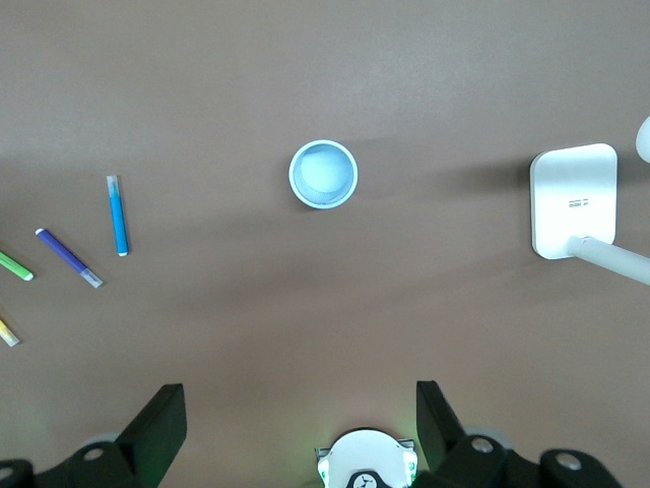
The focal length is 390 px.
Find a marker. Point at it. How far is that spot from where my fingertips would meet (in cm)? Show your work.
Where the fingertips would meet: at (301, 388), depth ≈ 16.4 cm
Marker: at (44, 234), depth ≈ 64.7 cm
Forward = object depth - fingertip depth = 64.7 - 16.4 = 48.3 cm
Right of the fingertips ≈ -46.0 cm
Down from the fingertips ≈ -7.8 cm
Total distance = sqrt(forward^2 + right^2 + down^2) = sqrt(48.3^2 + (-46.0)^2 + (-7.8)^2) = 67.2 cm
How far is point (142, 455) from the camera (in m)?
0.115
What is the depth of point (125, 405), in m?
0.743
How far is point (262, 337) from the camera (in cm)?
69.0
